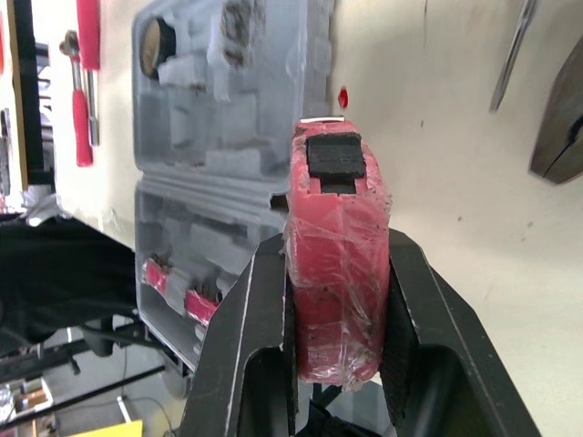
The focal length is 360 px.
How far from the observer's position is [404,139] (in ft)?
0.484

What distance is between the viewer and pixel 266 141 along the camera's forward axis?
197 millimetres

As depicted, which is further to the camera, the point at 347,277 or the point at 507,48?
the point at 507,48

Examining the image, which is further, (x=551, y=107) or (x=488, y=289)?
(x=488, y=289)

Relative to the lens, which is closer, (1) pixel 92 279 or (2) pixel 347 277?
(2) pixel 347 277

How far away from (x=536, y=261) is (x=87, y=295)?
3.153ft

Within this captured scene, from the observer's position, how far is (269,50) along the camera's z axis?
0.639 feet

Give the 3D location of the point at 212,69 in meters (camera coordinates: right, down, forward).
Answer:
(-0.052, -0.099, 0.236)

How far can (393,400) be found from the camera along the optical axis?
6.5 cm

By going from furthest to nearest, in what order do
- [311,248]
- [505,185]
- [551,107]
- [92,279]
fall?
[92,279], [505,185], [551,107], [311,248]

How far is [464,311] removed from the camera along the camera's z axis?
0.198 feet

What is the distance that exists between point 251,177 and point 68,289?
2.797 ft

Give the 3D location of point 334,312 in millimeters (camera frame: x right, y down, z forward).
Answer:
(8, 17, 64)

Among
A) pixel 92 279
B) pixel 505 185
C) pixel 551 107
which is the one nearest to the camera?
pixel 551 107

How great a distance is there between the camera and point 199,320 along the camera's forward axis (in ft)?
0.799

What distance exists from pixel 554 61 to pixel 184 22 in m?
0.230

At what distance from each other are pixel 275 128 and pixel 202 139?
0.080 m

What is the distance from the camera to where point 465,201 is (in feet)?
0.434

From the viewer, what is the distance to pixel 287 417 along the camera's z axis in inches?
2.37

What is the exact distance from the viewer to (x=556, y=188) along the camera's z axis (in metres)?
0.112

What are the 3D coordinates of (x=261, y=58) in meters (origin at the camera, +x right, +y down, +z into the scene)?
(-0.016, -0.089, 0.199)

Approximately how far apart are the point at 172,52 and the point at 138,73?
4.4cm

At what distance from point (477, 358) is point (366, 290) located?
2.0 cm
